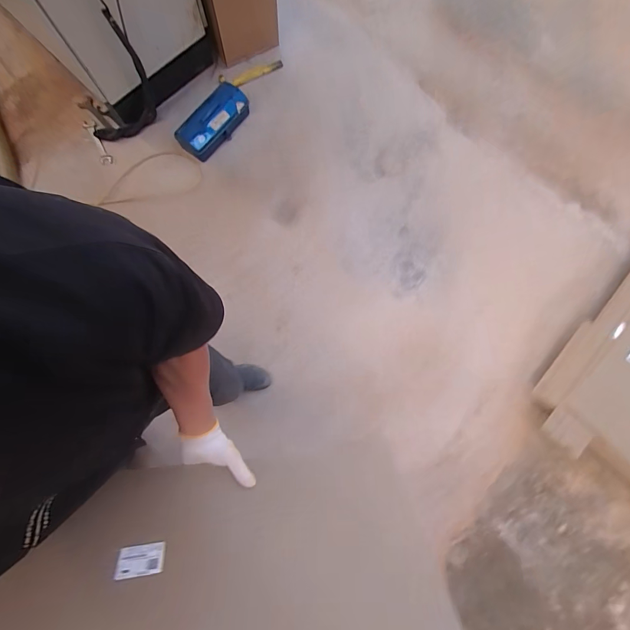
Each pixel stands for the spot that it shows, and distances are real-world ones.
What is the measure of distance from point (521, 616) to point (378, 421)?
0.87m

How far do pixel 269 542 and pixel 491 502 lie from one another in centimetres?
122.5

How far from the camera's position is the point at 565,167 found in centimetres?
160.8

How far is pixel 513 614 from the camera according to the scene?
127.3 cm

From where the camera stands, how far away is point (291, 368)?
1425 millimetres

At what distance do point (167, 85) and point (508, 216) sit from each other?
1.59 m

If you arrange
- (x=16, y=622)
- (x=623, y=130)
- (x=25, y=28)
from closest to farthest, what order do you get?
(x=16, y=622) → (x=25, y=28) → (x=623, y=130)

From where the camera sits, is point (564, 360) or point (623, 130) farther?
point (623, 130)

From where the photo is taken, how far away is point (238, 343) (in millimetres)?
1406

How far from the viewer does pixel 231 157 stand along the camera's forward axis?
4.965ft

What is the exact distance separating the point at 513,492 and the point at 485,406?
0.36m

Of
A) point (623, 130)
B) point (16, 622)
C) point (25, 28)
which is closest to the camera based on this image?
point (16, 622)

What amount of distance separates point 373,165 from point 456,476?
1.38 meters

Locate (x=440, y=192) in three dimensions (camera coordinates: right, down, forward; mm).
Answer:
(584, -571, 1564)

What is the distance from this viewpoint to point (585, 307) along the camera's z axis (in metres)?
1.43

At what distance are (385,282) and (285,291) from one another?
45.7 centimetres

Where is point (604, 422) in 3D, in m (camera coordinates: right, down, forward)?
(1.103, 0.410, 1.285)

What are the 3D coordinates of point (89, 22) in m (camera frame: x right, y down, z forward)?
(-0.689, -0.893, 1.029)

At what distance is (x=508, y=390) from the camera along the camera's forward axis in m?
1.39

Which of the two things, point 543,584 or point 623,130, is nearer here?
point 543,584

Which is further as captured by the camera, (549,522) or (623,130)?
(623,130)

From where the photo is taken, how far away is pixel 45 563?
1.524 feet

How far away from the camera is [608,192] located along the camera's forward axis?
1604 millimetres
